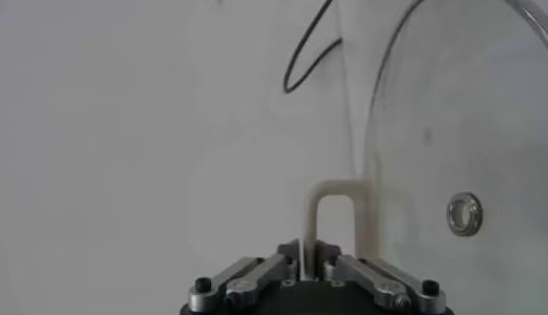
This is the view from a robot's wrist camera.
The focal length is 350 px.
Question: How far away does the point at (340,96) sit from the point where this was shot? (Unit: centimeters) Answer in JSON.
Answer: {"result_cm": 60}

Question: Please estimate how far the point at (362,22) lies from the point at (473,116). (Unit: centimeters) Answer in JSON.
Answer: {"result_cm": 30}

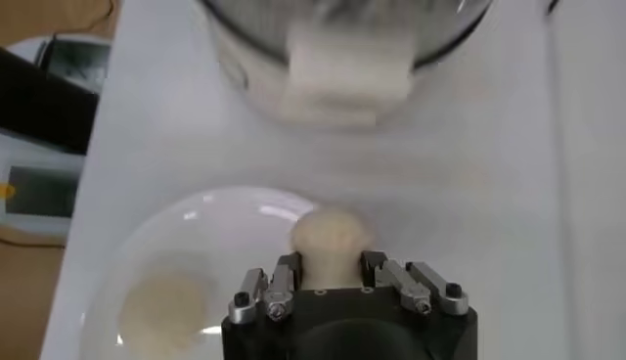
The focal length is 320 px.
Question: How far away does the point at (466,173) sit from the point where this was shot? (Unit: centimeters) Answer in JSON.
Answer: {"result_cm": 43}

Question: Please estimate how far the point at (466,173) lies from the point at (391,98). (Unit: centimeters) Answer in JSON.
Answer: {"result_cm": 26}

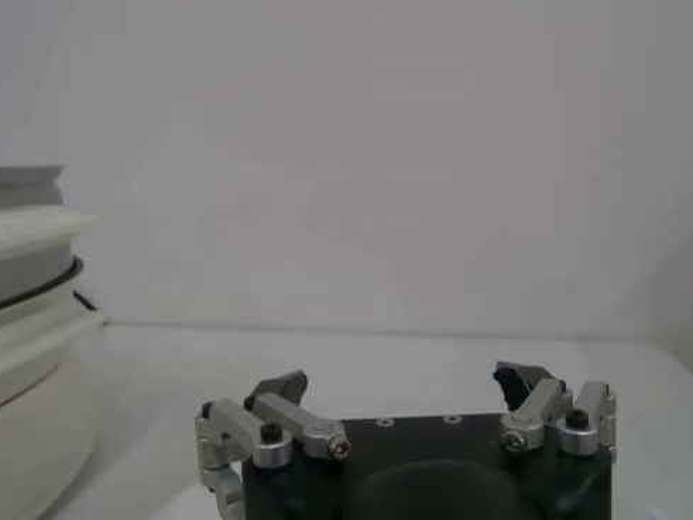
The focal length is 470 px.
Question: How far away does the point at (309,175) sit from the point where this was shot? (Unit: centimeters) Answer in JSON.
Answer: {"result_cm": 57}

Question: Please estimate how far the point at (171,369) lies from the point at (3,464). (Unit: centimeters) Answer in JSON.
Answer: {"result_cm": 25}

